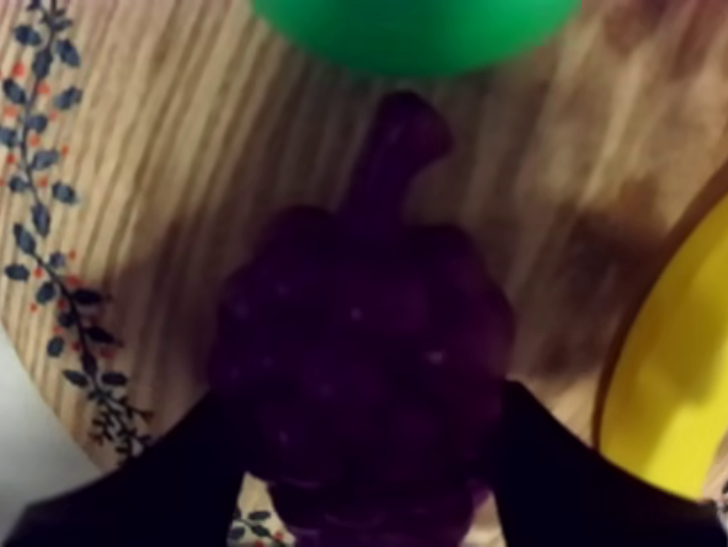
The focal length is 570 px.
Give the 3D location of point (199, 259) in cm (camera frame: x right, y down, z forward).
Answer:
(-3.9, -0.3, 13.0)

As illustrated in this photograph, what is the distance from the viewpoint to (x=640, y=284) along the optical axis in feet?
0.46

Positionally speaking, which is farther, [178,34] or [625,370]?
[625,370]

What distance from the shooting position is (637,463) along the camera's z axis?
0.13 metres

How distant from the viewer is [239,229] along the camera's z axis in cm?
12.8

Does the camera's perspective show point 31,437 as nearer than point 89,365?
No

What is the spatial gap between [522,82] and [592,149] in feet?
0.08

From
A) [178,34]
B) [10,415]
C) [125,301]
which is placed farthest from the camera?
[10,415]

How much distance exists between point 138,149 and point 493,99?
3.18 inches

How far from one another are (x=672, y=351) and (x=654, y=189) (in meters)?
0.04

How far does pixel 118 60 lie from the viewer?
11.0 centimetres

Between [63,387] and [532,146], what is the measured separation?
13.8 centimetres

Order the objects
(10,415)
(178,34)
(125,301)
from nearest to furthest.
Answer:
(178,34) → (125,301) → (10,415)

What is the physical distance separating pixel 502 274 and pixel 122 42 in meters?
0.11

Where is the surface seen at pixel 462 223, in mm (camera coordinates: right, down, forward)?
(24, -12, 133)

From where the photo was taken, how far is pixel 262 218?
127 millimetres

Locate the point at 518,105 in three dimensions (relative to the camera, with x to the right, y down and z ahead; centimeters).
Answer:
(3.5, -3.8, 12.2)

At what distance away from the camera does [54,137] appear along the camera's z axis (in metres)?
0.11

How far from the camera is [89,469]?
0.17m

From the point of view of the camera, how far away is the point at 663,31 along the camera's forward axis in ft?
0.37

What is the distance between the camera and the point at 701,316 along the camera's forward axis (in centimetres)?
11.7

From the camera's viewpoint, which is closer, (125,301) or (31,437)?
(125,301)

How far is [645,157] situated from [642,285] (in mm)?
36
